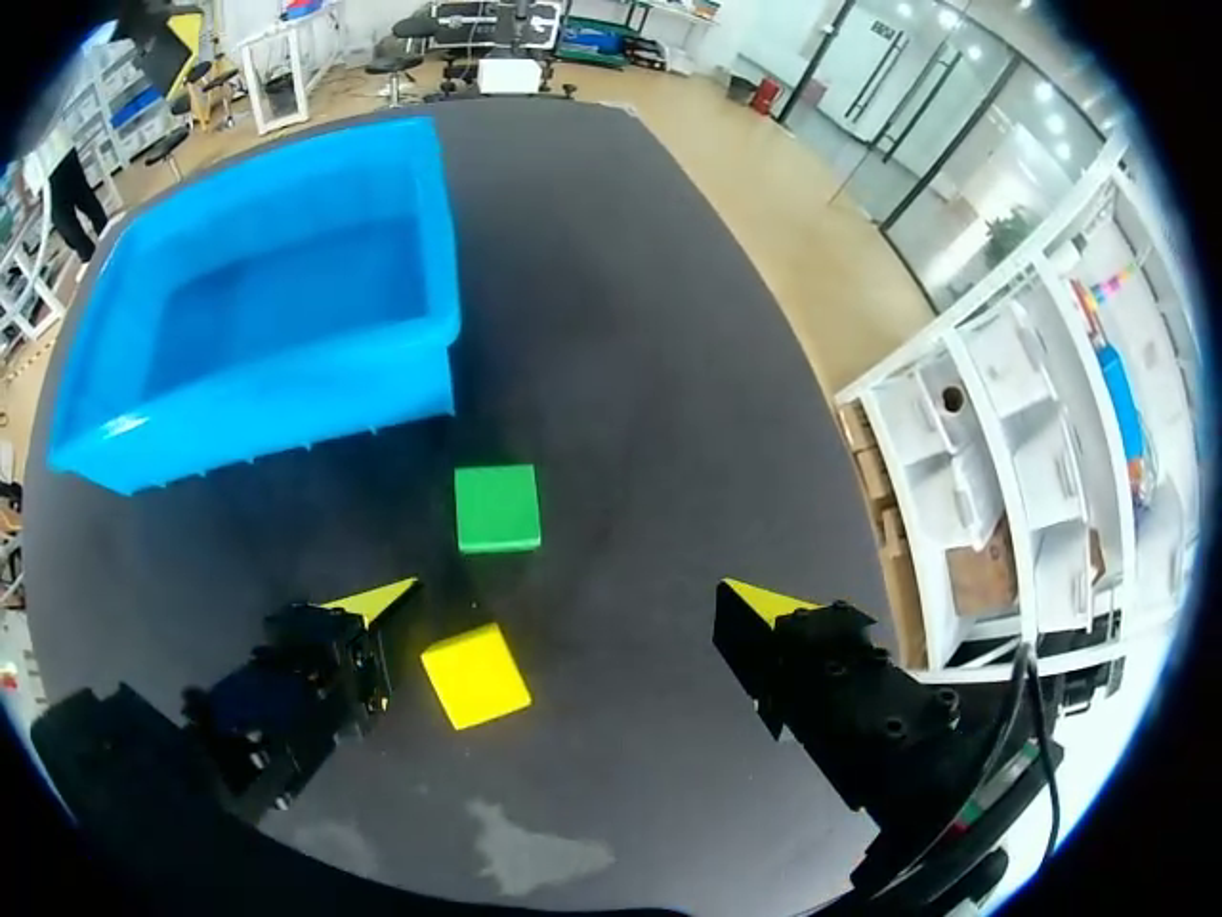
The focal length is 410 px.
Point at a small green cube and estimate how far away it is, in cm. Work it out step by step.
Pixel: (493, 497)
Opposite edges: (495, 466), (500, 550)
Apparent span = √((500 − 495)² + (550 − 466)²) = 84 px
True span ≈ 3.1 cm
Depth = focal length × true span ÷ apparent span = 410 × 3.1 ÷ 84 = 15.1 cm
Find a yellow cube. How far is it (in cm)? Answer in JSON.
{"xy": [472, 673], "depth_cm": 11.5}
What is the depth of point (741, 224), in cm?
143.2
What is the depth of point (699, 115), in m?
1.870
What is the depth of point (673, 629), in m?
0.159
